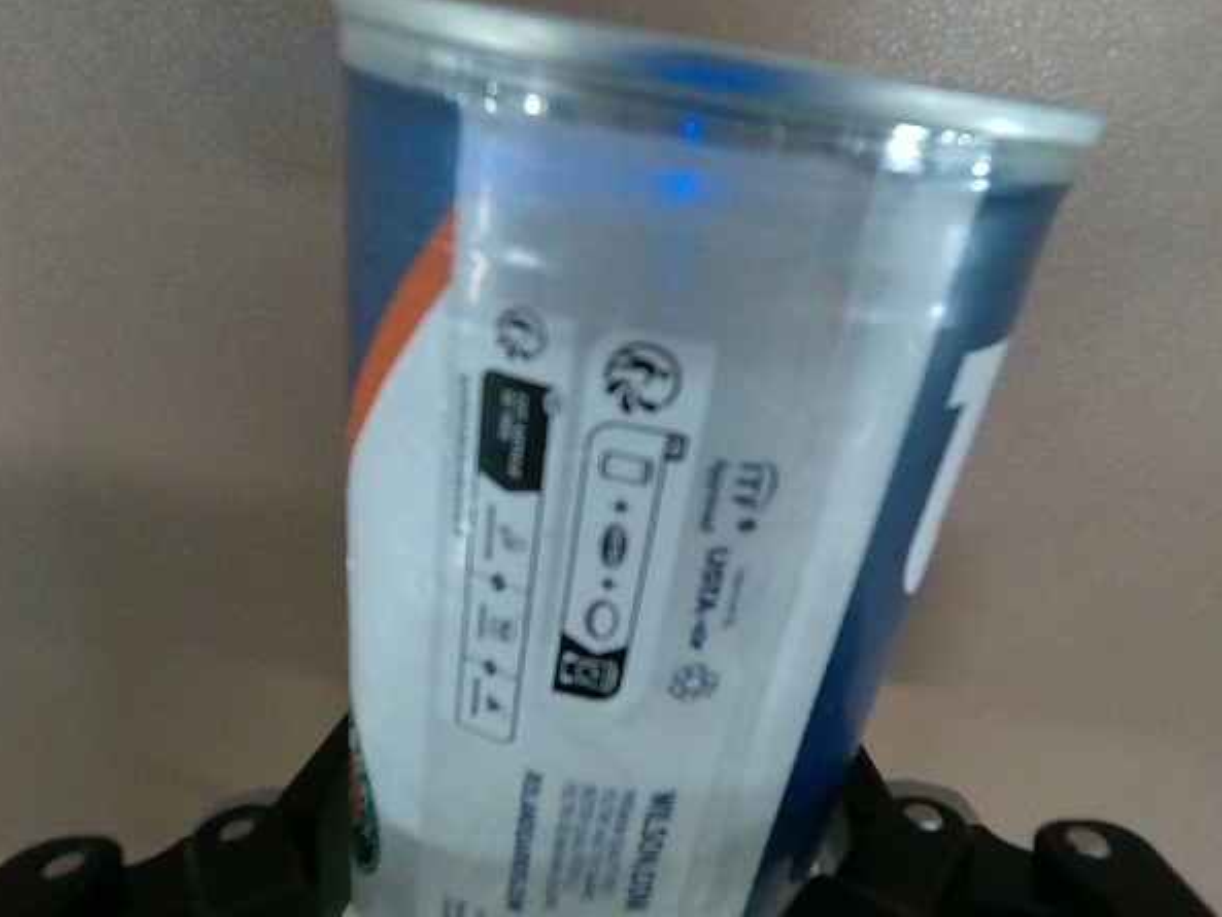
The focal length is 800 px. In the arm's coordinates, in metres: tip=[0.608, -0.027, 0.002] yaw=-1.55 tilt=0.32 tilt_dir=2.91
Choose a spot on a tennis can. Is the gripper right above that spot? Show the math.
Tennis can: at (666, 507)
Going straight down, the gripper lands at: (602, 688)
Gap right in the image ≈ 0.018 m
Gap up in the image ≈ 0.081 m
Image right, in the arm's axes = (cos(yaw), sin(yaw)) = (cos(-1.55), sin(-1.55)) = (0.021, -1.000)
Image up, in the arm's axes = (-sin(yaw), cos(yaw)) = (1.000, 0.021)
Move = gap right * image right + gap up * image up = 0.018 * (0.021, -1.000) + 0.081 * (1.000, 0.021) = (0.081, -0.016) m
New position = tip + move = (0.608, -0.027) + (0.081, -0.016) = (0.689, -0.043) m
Distance to move = sqrt(0.081^2 + (-0.016)^2) = 0.083 m
Lined up (within 0.02 m)? 0.083 >= 0.02, so no
